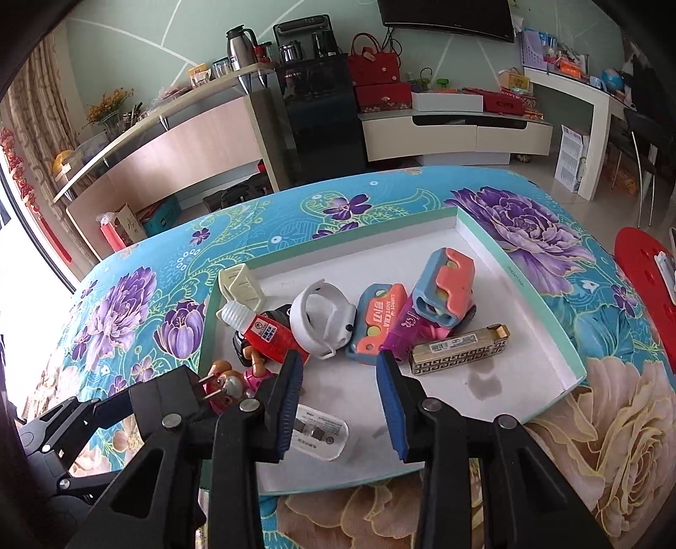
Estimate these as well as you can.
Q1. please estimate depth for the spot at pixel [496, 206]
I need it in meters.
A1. Roughly 0.293 m.

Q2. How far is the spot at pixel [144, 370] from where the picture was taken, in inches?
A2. Roughly 9.1 in.

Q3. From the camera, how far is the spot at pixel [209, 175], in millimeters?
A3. Roughly 1297 mm.

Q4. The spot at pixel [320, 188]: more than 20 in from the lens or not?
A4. No.

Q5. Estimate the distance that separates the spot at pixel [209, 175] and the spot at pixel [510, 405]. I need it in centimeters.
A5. Roughly 164.1 cm.

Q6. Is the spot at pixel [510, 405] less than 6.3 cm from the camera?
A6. No.

